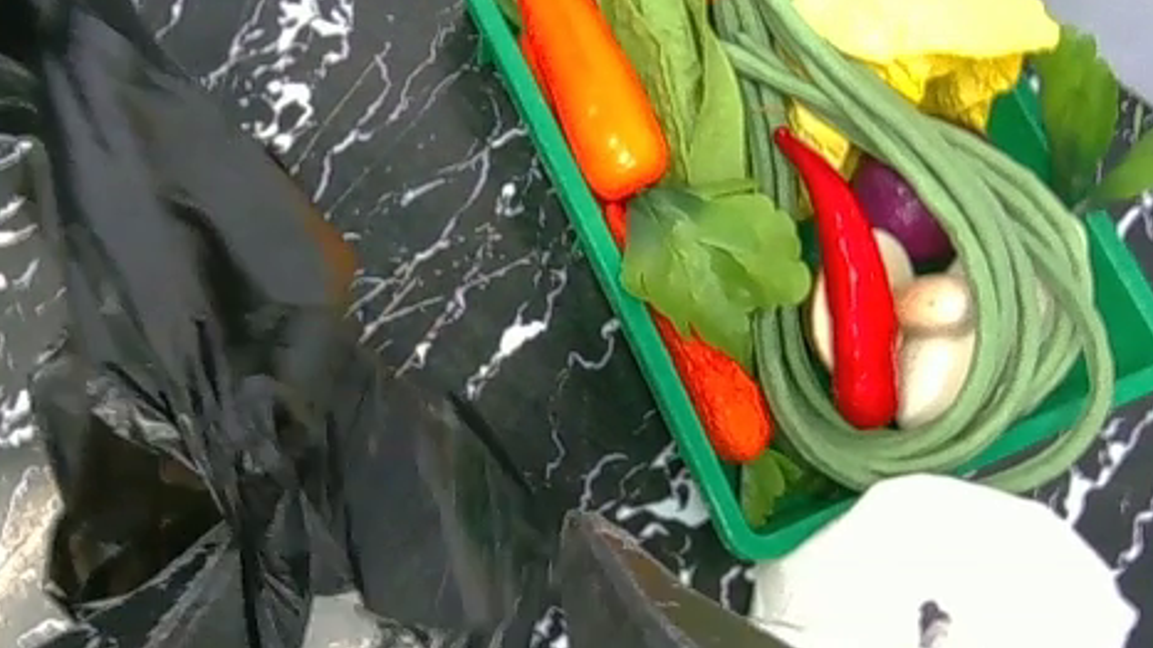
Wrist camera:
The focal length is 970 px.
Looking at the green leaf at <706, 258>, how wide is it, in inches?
3.4 inches.
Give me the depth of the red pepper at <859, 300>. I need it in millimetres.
464 millimetres.
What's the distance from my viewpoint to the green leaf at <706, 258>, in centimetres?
47.4 centimetres.
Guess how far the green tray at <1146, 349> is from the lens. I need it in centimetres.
47.2 centimetres.
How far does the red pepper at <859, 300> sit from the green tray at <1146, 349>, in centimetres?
14.9 centimetres.
